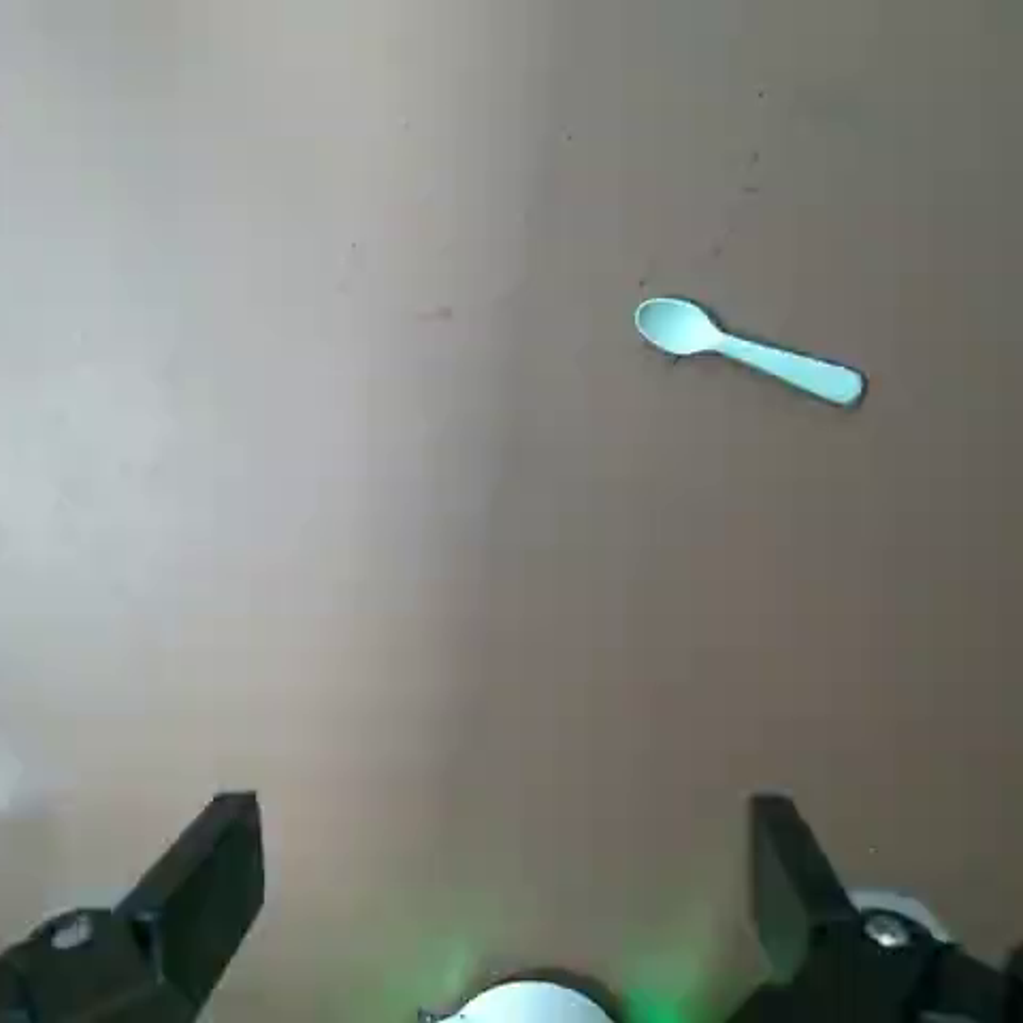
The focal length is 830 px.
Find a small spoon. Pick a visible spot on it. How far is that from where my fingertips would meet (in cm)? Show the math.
Where the fingertips would meet: pixel (511, 804), depth ~ 15.6 cm
Small spoon: pixel (674, 325), depth ~ 53.6 cm
Forward = object depth - fingertip depth = 53.6 - 15.6 = 38.0 cm
Right of the fingertips ~ 8.5 cm
Down from the fingertips ~ -17.8 cm
Distance = sqrt(forward**2 + right**2 + down**2) = sqrt(38.0**2 + 8.5**2 + (-17.8)**2) = 42.8 cm
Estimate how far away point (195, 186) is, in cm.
52.9
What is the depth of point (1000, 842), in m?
0.618
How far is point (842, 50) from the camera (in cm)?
49.8
